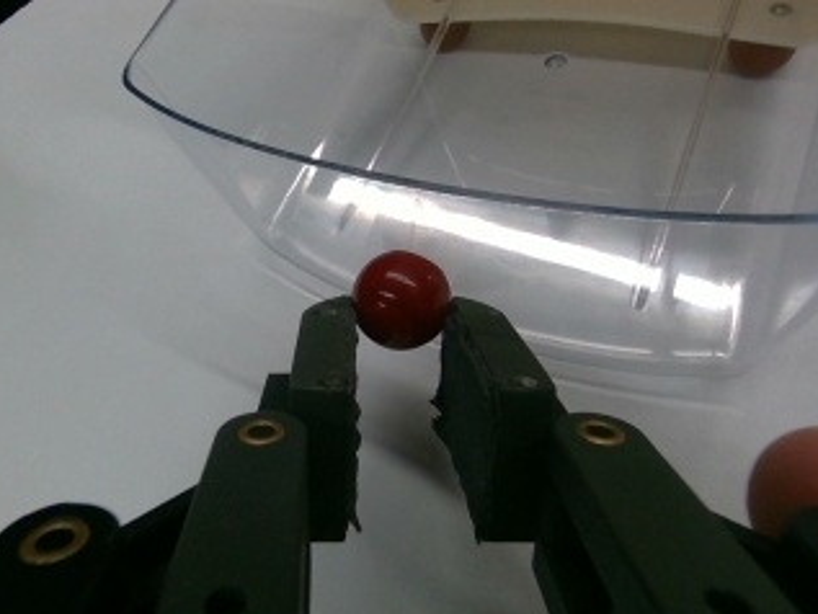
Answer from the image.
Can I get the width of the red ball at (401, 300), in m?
0.016
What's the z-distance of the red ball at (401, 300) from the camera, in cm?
9.1
